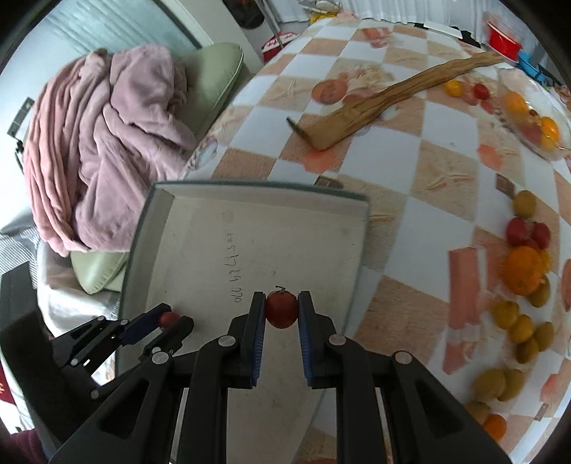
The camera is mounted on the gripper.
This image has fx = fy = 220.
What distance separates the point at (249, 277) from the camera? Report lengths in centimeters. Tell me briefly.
17.4 cm.
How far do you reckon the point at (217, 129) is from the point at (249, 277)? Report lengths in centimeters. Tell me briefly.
Roughly 19.2 cm in a straight line.
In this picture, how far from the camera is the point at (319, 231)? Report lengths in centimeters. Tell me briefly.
Close to 16.4 cm.
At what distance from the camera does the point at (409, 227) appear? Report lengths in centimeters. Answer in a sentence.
The camera is 14.4 cm from the point at (409, 227).
